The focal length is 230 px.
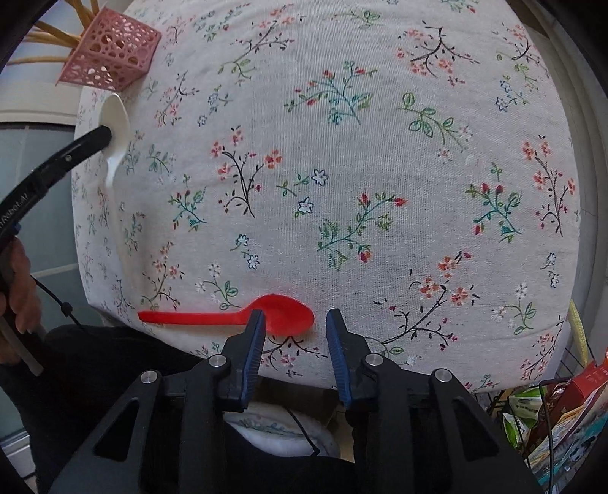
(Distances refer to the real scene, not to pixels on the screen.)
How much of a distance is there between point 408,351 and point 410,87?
0.15 m

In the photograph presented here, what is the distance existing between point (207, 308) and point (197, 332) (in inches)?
1.17

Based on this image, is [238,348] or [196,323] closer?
[238,348]

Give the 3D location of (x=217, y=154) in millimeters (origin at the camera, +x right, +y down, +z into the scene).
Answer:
(-54, -70, 141)

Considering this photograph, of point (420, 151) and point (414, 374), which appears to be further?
point (420, 151)

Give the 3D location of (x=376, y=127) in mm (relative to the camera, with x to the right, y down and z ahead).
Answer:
(43, -69, 106)

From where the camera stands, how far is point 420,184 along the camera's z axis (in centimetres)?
10.5

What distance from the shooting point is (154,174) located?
166 millimetres

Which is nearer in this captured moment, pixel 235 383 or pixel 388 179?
pixel 235 383

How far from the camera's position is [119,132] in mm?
114

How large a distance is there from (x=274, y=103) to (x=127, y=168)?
168mm

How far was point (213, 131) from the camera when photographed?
0.458 ft

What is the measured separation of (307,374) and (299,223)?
0.330 feet

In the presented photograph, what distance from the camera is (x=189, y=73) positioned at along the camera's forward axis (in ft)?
0.45

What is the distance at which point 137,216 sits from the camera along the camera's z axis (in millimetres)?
181

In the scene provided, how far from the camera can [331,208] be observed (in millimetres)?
124

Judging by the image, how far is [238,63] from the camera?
12.4cm
